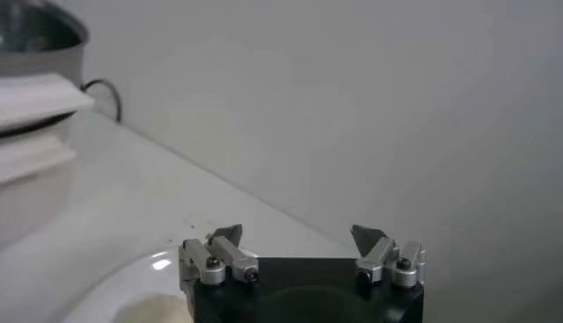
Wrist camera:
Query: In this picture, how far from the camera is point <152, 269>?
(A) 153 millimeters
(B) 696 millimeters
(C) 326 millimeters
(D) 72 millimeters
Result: C
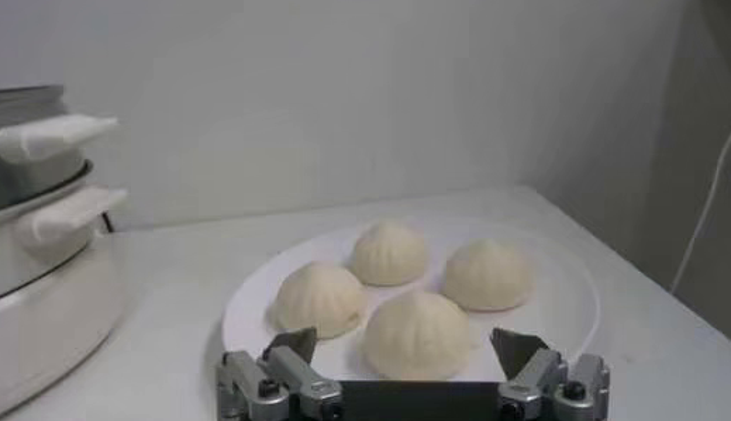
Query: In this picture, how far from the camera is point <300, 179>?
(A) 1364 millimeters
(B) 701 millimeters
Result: B
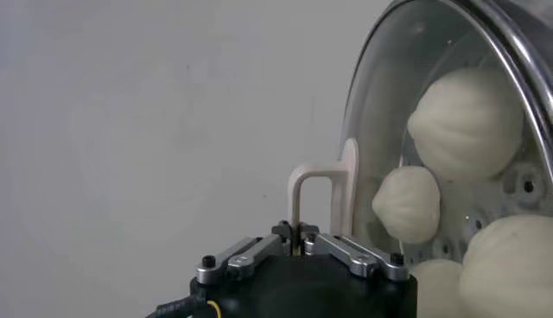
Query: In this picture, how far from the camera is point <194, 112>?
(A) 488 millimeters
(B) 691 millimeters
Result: A
